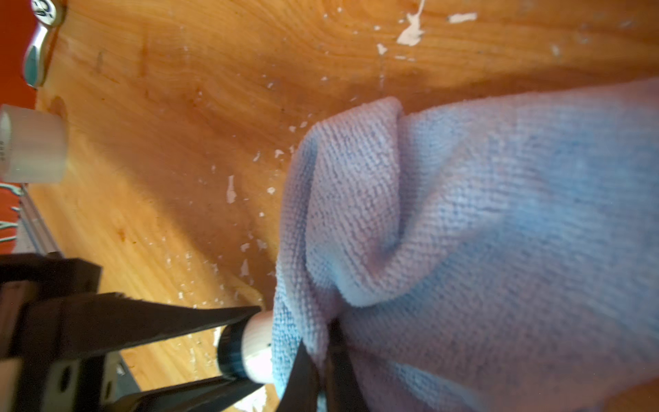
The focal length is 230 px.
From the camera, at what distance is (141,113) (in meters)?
0.226

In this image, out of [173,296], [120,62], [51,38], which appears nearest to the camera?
[173,296]

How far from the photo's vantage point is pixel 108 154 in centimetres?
26.2

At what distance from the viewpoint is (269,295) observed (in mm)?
153

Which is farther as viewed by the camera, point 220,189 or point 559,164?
point 220,189

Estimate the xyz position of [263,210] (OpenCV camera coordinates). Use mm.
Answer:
(-40, 6, 155)

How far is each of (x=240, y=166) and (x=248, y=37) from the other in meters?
0.082

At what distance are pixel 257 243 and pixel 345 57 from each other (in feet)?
0.390

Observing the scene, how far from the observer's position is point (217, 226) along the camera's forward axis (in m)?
0.176

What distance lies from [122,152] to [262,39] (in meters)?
0.205

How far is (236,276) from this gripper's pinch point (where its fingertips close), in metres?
0.096

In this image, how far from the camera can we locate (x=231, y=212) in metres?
0.169

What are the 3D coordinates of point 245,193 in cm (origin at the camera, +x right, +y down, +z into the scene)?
(-5.4, -0.5, 16.2)

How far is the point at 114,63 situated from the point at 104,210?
15.4 cm

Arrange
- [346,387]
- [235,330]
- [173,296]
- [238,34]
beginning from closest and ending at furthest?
[346,387] → [235,330] → [238,34] → [173,296]

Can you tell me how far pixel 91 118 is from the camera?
283mm

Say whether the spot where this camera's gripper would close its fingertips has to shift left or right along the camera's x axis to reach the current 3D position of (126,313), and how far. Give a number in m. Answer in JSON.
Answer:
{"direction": "left", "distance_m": 0.076}

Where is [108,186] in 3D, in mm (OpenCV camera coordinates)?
(-245, -15, 263)

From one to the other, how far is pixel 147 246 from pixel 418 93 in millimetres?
261

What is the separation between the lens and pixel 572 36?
3.31 inches

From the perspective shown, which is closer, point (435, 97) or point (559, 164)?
point (559, 164)

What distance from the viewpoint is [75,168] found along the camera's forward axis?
30.9 centimetres

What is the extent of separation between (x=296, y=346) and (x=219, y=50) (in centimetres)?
19.0

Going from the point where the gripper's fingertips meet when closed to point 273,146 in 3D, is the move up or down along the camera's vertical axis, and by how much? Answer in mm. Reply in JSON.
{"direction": "up", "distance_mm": 83}

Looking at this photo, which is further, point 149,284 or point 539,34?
point 149,284

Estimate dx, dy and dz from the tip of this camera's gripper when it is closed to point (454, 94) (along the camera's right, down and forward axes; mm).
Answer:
(58, -94, 6)

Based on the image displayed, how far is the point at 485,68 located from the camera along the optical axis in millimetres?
96
